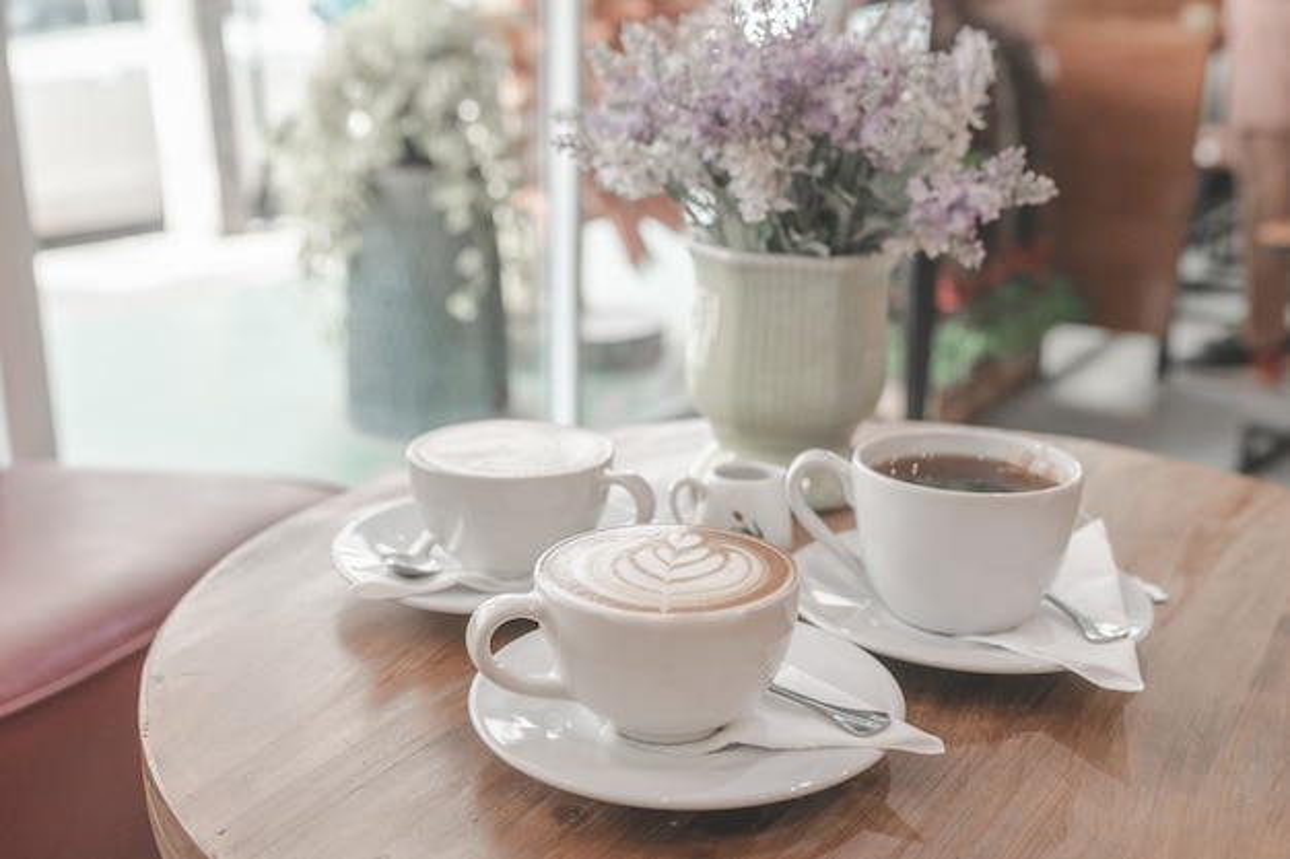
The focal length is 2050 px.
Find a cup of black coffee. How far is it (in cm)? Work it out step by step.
Pixel: (953, 522)
Endpoints: (790, 499), (1068, 538)
Apparent size = √((1068 − 790)² + (538 − 499)²) = 281 px
True size ≈ 11.8 cm
Distance = focal length × true size ÷ apparent size = 2050 × 11.8 ÷ 281 = 86.1 cm
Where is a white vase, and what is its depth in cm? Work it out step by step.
Pixel: (786, 353)
Endpoints: (761, 460), (808, 258)
Apparent size = √((808 − 761)² + (460 − 258)²) = 207 px
True size ≈ 10.6 cm
Distance = focal length × true size ÷ apparent size = 2050 × 10.6 ÷ 207 = 105.0 cm
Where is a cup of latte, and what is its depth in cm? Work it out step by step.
Pixel: (652, 627)
Endpoints: (466, 639), (796, 614)
Apparent size = √((796 − 466)² + (639 − 614)²) = 331 px
True size ≈ 12.3 cm
Distance = focal length × true size ÷ apparent size = 2050 × 12.3 ÷ 331 = 76.2 cm
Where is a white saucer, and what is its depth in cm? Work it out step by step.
Pixel: (656, 773)
Endpoints: (487, 744), (903, 715)
Apparent size = √((903 − 487)² + (744 − 715)²) = 417 px
True size ≈ 15.7 cm
Distance = focal length × true size ÷ apparent size = 2050 × 15.7 ÷ 417 = 77.2 cm
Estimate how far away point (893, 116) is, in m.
0.95
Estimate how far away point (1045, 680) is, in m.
0.86
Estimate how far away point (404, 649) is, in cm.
88.1
